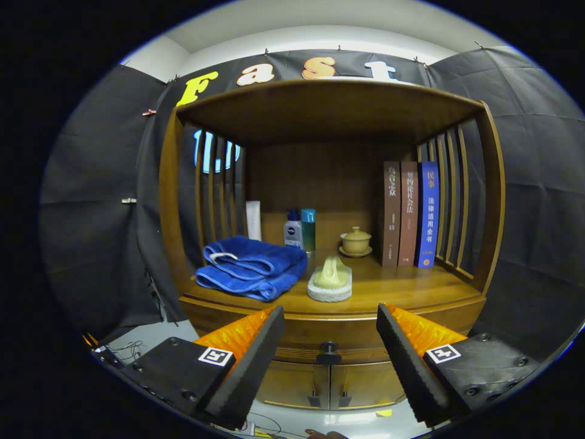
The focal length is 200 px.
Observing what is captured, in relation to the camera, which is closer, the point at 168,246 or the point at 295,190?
the point at 168,246

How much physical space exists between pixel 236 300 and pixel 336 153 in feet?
1.645

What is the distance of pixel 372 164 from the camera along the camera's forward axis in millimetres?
527

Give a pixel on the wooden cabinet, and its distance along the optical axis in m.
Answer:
(331, 183), 0.564 m

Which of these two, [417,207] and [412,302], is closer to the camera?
[412,302]

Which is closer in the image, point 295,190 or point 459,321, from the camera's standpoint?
point 459,321

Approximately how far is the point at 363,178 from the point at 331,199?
117 mm

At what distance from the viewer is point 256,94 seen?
9.91 inches

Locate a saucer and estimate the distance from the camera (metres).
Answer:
(356, 255), 0.474 metres

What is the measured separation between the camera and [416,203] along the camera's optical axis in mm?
363

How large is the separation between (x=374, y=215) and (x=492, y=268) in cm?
38.4

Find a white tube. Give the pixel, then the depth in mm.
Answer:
[253,219], 555 mm

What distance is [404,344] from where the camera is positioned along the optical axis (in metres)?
0.069

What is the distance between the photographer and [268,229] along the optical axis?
0.629m

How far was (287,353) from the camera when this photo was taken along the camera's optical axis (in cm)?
25.4

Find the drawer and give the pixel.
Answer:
(325, 338)

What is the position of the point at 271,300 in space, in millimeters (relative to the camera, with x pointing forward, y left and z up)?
(292, 38, -145)

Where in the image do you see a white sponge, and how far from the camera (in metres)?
(330, 279), 0.287 metres

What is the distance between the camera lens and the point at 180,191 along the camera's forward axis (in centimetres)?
101.0

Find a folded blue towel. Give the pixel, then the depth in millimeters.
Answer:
[252,267], 331 millimeters

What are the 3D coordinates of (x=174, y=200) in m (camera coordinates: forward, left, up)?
(0.297, 0.204, 0.039)

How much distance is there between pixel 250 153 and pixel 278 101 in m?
0.343

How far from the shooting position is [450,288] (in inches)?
9.56
